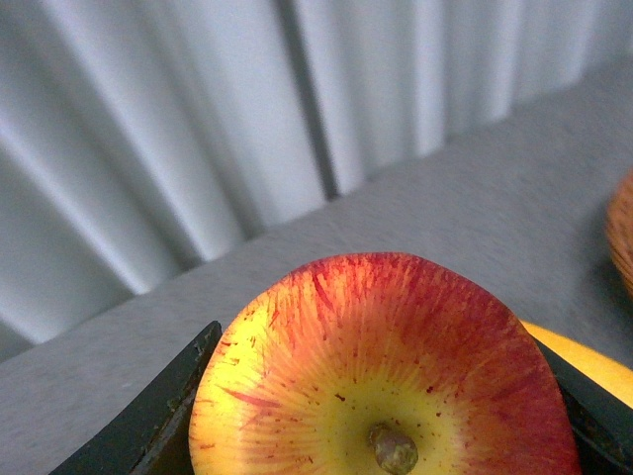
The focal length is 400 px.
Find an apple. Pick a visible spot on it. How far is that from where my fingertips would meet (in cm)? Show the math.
Where the fingertips would meet: pixel (356, 314), depth ≈ 10.2 cm
Apple: pixel (386, 366), depth ≈ 6.6 cm
Ahead = object depth − fingertip depth = 6.6 − 10.2 = -3.6 cm
Right of the fingertips ≈ 0.1 cm
Down from the fingertips ≈ 0.2 cm
Distance = √(ahead² + right² + down²) = √((-3.6)² + 0.1² + 0.2²) = 3.6 cm
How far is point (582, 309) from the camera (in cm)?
29.6
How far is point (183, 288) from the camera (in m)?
0.40
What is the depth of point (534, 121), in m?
0.47
